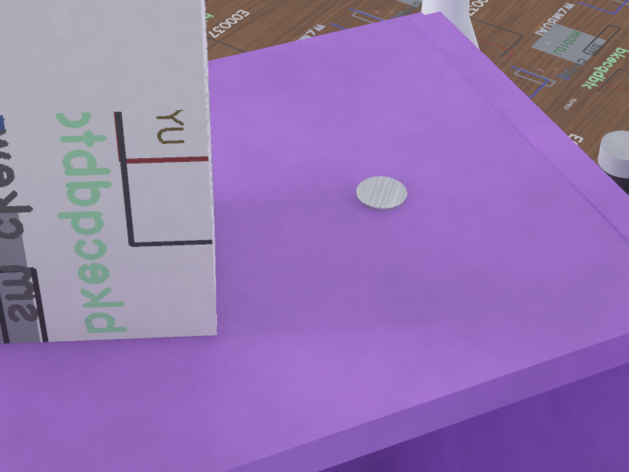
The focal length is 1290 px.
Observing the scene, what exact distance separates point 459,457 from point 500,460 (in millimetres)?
48

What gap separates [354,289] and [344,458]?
65 mm

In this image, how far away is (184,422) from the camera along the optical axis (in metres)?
0.396

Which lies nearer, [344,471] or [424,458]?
[424,458]

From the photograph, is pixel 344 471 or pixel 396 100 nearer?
pixel 396 100

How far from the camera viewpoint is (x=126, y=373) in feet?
1.348

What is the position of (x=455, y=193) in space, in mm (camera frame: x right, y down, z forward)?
(53, -16, 484)

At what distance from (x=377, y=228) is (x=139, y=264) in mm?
102

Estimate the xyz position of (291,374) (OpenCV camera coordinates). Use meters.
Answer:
(-0.007, 0.044, 0.411)

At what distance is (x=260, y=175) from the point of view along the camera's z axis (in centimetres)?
49.0

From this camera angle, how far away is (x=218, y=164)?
0.495 meters

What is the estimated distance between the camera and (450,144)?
50.7cm

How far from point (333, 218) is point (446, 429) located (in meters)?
0.228

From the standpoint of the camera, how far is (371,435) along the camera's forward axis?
0.402 meters

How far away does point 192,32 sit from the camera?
34.9 cm

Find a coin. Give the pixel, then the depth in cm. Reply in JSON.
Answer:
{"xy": [381, 193], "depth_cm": 47.9}

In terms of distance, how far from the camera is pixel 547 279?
1.469 feet

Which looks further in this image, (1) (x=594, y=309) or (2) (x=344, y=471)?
(2) (x=344, y=471)
